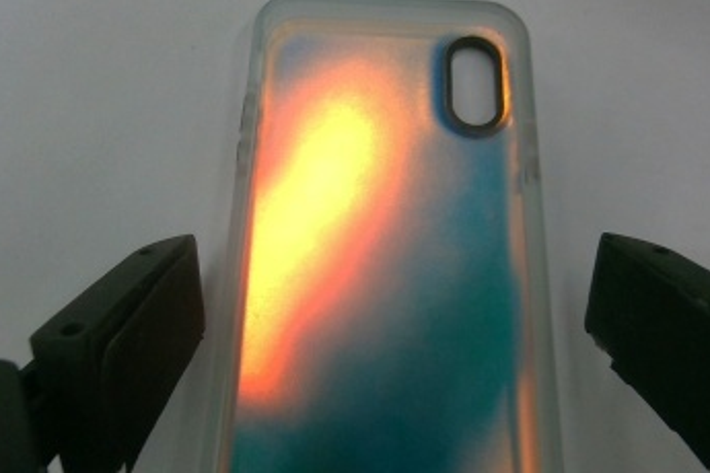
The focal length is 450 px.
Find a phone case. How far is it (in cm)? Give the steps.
Position in the image: (385, 247)
Edges: (229, 233), (544, 233)
Apparent span = 544 - 229 = 315 px
Real span ≈ 8.1 cm
Depth = focal length * real span / apparent span = 450 * 8.1 / 315 = 11.6 cm
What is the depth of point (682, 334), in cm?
6.9
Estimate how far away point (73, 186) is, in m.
0.11
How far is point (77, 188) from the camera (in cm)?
11.3
